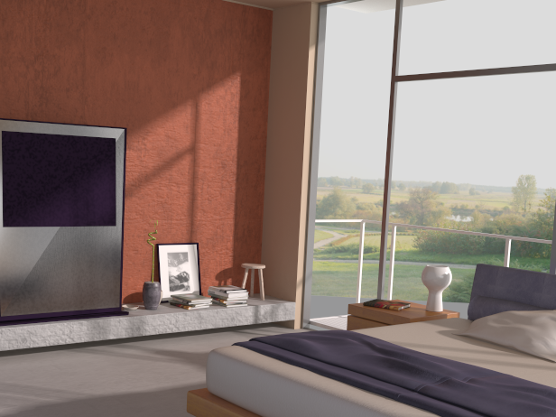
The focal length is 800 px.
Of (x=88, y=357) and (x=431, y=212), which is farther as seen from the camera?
(x=431, y=212)

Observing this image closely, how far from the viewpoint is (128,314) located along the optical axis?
22.2ft

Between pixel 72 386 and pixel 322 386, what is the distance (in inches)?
95.4

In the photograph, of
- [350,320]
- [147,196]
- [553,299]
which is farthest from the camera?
[147,196]

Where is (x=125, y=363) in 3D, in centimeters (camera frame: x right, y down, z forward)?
(-119, 121, 620)

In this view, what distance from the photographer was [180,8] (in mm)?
7480

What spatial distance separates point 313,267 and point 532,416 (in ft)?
70.7

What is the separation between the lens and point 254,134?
812 cm

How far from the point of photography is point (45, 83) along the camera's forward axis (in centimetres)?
670

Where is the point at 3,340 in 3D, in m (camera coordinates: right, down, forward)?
(-2.09, 1.00, 6.00)

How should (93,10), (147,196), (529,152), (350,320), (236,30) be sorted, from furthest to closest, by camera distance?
(529,152), (236,30), (147,196), (93,10), (350,320)

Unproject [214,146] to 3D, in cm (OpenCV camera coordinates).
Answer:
(-62, -60, 782)

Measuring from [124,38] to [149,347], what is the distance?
2723 mm

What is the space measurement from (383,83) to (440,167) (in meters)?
3.11

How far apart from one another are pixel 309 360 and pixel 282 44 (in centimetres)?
457

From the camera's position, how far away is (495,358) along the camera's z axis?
4.50 meters

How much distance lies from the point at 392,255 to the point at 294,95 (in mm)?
1868

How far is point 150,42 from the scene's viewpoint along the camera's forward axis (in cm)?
730

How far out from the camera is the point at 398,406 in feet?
11.4

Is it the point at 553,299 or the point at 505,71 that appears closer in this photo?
the point at 553,299

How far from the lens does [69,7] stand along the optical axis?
6.79m

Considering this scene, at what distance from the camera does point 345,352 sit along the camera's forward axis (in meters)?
4.32

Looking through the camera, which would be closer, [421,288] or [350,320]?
[350,320]
